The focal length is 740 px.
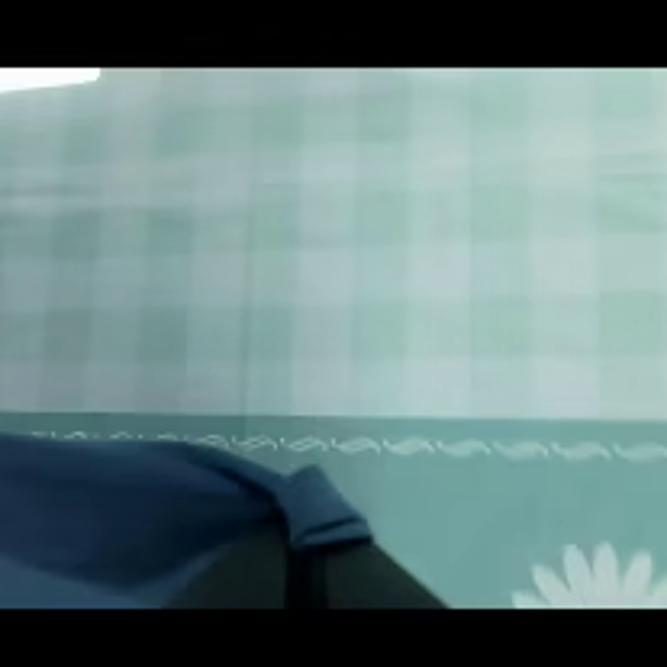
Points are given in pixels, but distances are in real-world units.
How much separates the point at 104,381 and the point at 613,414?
35.2 centimetres

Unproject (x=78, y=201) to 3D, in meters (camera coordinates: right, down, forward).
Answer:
(-0.200, -0.104, 0.577)

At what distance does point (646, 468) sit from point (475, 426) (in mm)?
104

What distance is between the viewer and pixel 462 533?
1.535 ft

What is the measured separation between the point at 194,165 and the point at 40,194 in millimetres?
129

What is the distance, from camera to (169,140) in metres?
0.575

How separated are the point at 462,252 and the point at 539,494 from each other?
0.169 meters

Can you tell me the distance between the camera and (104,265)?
1.835 feet

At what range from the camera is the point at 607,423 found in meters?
0.471

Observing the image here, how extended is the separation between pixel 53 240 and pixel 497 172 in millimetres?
337

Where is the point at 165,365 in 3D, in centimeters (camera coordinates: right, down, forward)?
(-12.2, 2.3, 53.2)

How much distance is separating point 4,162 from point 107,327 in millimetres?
173

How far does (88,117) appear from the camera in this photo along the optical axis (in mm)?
592

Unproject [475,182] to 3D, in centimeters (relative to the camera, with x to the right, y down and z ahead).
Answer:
(9.8, -10.5, 52.5)

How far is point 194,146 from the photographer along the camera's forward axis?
0.573 meters

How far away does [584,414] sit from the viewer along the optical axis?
47.5 cm

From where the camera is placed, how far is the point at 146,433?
52.4cm

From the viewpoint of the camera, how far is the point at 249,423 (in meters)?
0.511
